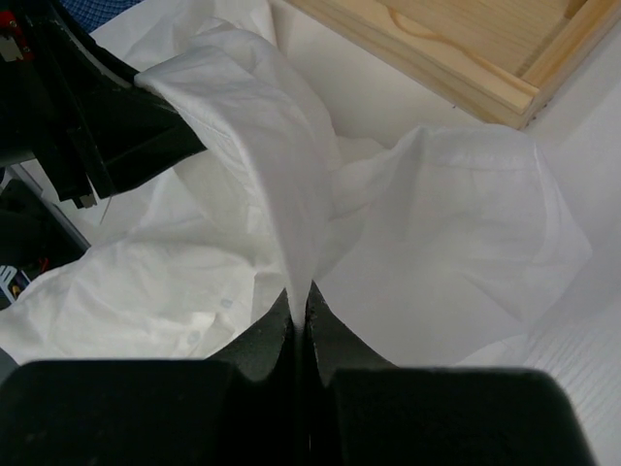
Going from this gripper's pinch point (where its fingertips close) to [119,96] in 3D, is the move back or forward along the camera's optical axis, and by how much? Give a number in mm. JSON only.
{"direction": "forward", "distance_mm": 50}

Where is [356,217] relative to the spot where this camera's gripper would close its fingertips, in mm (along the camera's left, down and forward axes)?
(-39, -34, 146)

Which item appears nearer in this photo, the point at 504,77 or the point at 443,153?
the point at 504,77

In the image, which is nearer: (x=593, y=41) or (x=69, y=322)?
(x=593, y=41)

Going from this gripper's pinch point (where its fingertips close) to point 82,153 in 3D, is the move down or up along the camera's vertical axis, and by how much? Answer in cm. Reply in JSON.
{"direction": "up", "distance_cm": 6.3}

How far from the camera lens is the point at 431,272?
28.8cm

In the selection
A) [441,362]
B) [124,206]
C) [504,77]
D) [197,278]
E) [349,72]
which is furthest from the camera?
[124,206]

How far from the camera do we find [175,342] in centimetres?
36.0

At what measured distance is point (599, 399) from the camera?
24.5 centimetres

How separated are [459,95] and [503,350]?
19.1 cm

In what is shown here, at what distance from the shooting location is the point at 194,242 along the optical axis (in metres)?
0.304

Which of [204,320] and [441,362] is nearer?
[441,362]

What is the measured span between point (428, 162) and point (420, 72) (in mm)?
75

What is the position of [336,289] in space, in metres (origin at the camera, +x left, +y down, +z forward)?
(-0.019, 0.040, 0.285)

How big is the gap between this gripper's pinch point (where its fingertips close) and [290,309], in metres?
0.035

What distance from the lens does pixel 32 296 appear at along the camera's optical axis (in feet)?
1.330

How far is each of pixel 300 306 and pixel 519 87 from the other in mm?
222

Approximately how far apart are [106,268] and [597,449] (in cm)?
38.4

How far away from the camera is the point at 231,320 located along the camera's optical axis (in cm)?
33.3

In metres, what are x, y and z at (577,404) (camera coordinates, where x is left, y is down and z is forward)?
(-0.177, 0.111, 0.248)

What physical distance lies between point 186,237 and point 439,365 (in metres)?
0.220

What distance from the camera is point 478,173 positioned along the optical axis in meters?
0.281

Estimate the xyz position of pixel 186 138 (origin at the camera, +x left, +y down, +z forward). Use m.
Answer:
(0.079, -0.062, 0.241)

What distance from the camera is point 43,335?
1.267 feet

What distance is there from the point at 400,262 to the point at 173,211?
23.6 centimetres

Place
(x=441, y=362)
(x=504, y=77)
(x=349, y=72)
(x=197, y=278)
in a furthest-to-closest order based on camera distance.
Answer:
(x=349, y=72) → (x=197, y=278) → (x=441, y=362) → (x=504, y=77)

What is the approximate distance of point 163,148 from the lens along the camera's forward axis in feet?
0.773
